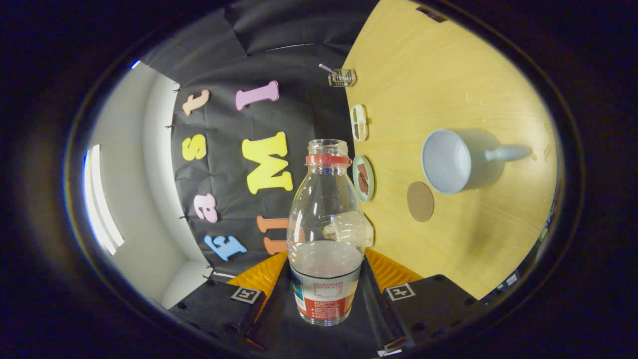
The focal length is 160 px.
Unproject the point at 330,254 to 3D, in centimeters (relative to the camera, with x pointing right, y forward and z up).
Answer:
(0.4, 9.7, -5.1)

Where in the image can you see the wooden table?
(469, 90)

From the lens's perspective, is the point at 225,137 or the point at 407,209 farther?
the point at 225,137

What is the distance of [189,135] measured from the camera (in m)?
0.818

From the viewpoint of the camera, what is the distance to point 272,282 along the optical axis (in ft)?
0.277

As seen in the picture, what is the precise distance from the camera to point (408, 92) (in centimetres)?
26.3

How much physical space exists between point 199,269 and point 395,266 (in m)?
1.682

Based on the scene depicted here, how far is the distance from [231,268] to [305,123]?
1.362 m

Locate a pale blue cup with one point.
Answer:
[456,160]

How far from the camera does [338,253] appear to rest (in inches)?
3.85

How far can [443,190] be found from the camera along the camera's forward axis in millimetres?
118

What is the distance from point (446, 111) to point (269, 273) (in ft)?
1.075

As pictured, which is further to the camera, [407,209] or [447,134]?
[407,209]

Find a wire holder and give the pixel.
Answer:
(342,77)

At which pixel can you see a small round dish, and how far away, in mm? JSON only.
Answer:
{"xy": [364, 178], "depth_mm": 578}

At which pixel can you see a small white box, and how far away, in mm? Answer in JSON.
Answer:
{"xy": [359, 121], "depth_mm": 560}

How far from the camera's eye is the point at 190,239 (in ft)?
3.413

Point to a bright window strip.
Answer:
[102, 199]

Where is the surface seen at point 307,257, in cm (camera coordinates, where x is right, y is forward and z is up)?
(-1.1, 9.8, -5.4)

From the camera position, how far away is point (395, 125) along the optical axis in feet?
1.214

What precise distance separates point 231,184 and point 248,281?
95.4 centimetres

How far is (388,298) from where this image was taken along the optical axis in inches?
2.42

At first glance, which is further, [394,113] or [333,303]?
[394,113]
